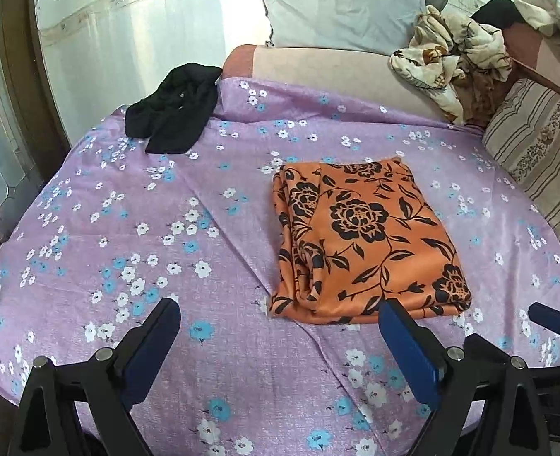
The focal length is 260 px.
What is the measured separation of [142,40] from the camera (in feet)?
2.276

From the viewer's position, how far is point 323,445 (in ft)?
0.574

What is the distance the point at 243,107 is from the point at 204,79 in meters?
0.160

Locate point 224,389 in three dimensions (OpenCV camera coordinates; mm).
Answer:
(-55, 161, 215)

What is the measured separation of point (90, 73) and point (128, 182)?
825 millimetres

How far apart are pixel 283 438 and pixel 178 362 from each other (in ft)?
0.447

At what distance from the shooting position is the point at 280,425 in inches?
7.46

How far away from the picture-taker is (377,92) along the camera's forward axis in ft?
2.045

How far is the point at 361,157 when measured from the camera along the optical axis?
531mm

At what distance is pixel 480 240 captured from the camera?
352 mm

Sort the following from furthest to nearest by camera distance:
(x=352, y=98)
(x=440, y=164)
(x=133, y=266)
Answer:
(x=352, y=98) > (x=440, y=164) > (x=133, y=266)

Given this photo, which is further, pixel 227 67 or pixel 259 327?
pixel 227 67

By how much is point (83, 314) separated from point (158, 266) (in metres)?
0.137

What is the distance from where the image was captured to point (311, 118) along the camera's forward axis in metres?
0.642

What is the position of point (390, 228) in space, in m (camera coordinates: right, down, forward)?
(0.143, 0.000, 0.308)

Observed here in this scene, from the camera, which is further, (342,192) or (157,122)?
(157,122)

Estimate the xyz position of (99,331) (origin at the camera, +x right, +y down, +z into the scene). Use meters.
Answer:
(-0.229, 0.132, 0.245)

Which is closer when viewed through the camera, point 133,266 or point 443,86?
point 133,266

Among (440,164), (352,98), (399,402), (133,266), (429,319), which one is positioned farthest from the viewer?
(352,98)

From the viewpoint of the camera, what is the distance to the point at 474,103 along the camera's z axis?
1.932 ft

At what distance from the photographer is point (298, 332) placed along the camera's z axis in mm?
259

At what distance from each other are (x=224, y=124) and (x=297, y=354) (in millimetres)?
567

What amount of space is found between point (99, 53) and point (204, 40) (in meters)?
0.496
